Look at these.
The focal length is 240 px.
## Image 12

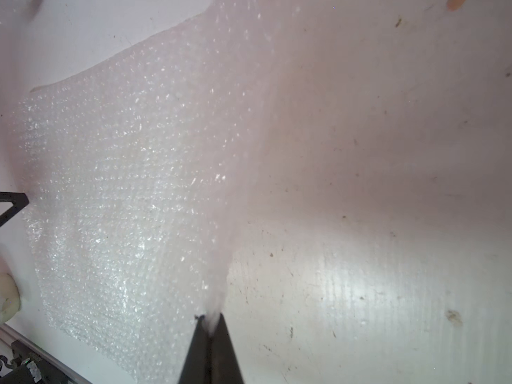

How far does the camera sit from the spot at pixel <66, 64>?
The depth of the spot at pixel <66, 64> is 8.8 inches.
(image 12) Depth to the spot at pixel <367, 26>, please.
The spot at pixel <367, 26> has a depth from the camera of 5.3 inches.
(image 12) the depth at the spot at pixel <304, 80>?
The camera sees the spot at pixel <304, 80> at a depth of 5.8 inches.
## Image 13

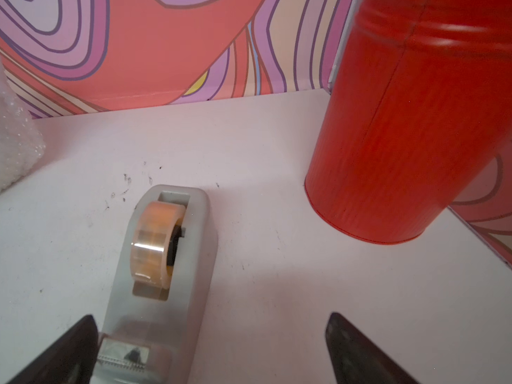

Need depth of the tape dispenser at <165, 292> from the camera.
The camera is separated from the tape dispenser at <165, 292> by 5.2 inches.
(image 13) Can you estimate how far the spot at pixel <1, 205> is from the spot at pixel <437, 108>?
The spot at pixel <437, 108> and the spot at pixel <1, 205> sit about 13.9 inches from each other.
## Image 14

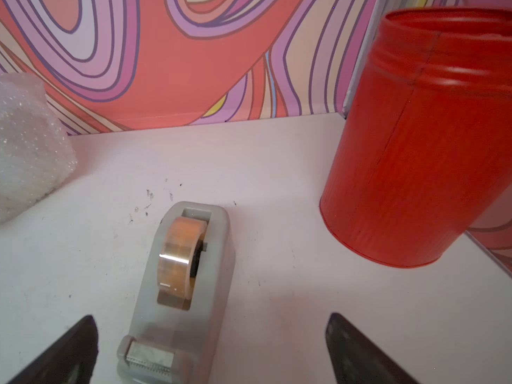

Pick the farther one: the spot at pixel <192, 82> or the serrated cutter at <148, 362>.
Of the spot at pixel <192, 82> and the serrated cutter at <148, 362>, the more remote from the camera is the spot at pixel <192, 82>.
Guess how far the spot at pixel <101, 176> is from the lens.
From the viewpoint of this photo, the spot at pixel <101, 176> is 11.0 inches away.
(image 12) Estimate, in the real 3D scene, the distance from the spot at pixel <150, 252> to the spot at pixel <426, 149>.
The straight-line distance between the spot at pixel <150, 252> and the spot at pixel <426, 149> is 8.0 inches.
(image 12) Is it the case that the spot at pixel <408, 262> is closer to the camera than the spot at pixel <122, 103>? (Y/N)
Y
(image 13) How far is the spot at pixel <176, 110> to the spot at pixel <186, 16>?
distance from the spot at pixel <176, 110> to the spot at pixel <186, 16> is roughly 4.7 inches
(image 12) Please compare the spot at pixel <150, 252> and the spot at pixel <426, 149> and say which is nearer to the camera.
Depth-wise, of the spot at pixel <150, 252> and the spot at pixel <426, 149>, the nearer is the spot at pixel <426, 149>.
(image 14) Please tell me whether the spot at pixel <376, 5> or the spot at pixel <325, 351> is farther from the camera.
Of the spot at pixel <376, 5> and the spot at pixel <325, 351>, the more remote from the camera is the spot at pixel <376, 5>.
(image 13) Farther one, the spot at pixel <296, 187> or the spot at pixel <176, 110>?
Looking at the spot at pixel <296, 187> and the spot at pixel <176, 110>, the one further back is the spot at pixel <176, 110>.
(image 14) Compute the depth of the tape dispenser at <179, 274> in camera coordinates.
The tape dispenser at <179, 274> is at a depth of 5.6 inches.
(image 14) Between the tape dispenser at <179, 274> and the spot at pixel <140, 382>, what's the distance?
The spot at pixel <140, 382> lies at a distance from the tape dispenser at <179, 274> of about 2.2 inches.
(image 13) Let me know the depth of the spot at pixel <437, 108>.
Looking through the camera, the spot at pixel <437, 108> is about 5.7 inches away.
